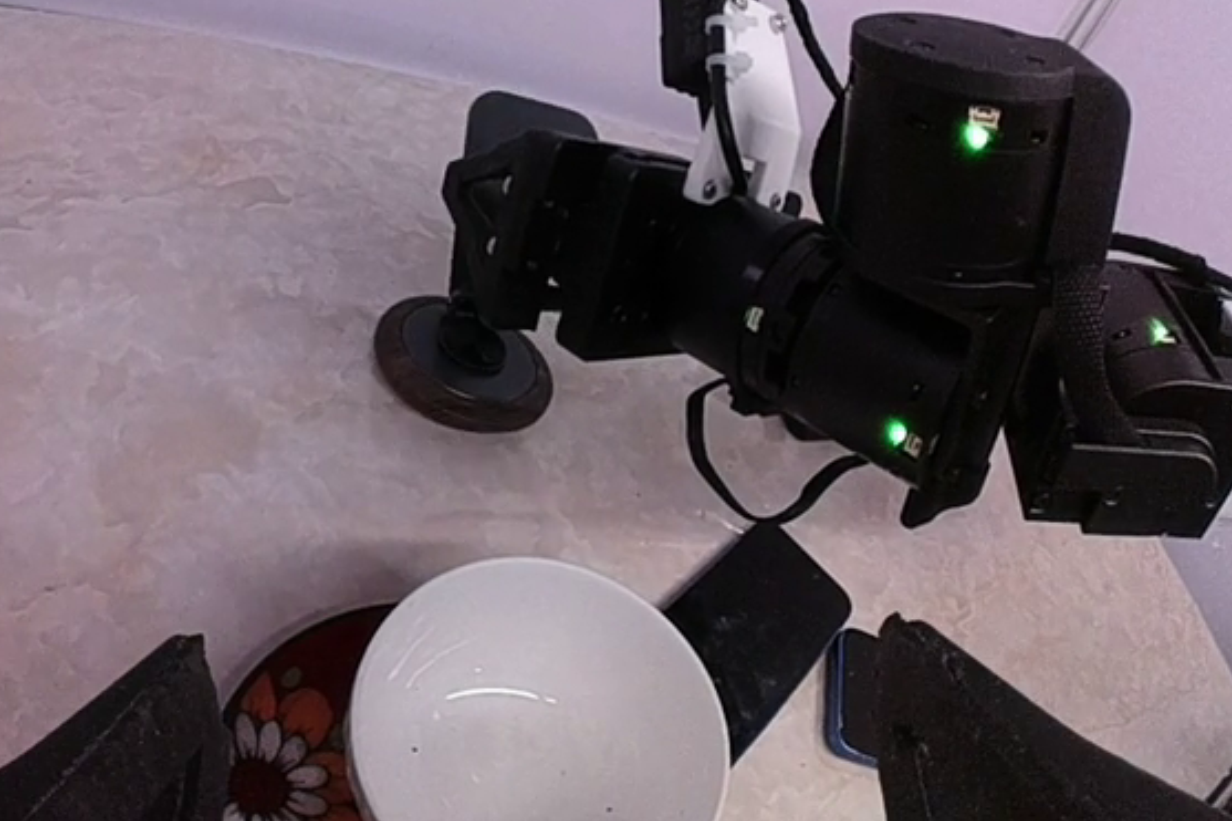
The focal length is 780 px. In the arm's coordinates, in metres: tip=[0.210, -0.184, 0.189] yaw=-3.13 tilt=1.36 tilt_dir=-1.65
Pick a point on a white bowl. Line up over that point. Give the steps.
White bowl: at (527, 693)
Going straight down, the gripper lands: below the picture
Gap right in the picture ~ 0.059 m
Gap up in the picture ~ 0.062 m
Picture right, in the arm's axes = (cos(yaw), sin(yaw)) = (cos(-3.13), sin(-3.13)) = (-1.000, -0.012)
Picture up, in the arm's axes = (-sin(yaw), cos(yaw)) = (0.012, -1.000)
Move = gap right * picture right + gap up * picture up = 0.059 * (-1.000, -0.012) + 0.062 * (0.012, -1.000) = (-0.058, -0.063) m
New position = tip + move = (0.210, -0.184) + (-0.058, -0.063) = (0.152, -0.247) m
Distance to move = sqrt((-0.058)**2 + (-0.063)**2) = 0.086 m
Lined up already (within 0.02 m)? 0.086 >= 0.02, so no
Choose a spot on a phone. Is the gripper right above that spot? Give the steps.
Phone: at (759, 616)
Going straight down, the gripper lands: below the picture
Gap right in the picture ~ 0.183 m
Gap up in the picture ~ 0.123 m
Picture right, in the arm's axes = (cos(yaw), sin(yaw)) = (cos(-3.13), sin(-3.13)) = (-1.000, -0.012)
Picture up, in the arm's axes = (-sin(yaw), cos(yaw)) = (0.012, -1.000)
Move = gap right * picture right + gap up * picture up = 0.183 * (-1.000, -0.012) + 0.123 * (0.012, -1.000) = (-0.182, -0.125) m
New position = tip + move = (0.210, -0.184) + (-0.182, -0.125) = (0.028, -0.309) m
Distance to move = sqrt((-0.182)**2 + (-0.125)**2) = 0.221 m
Lined up (within 0.02 m)? 0.221 >= 0.02, so no
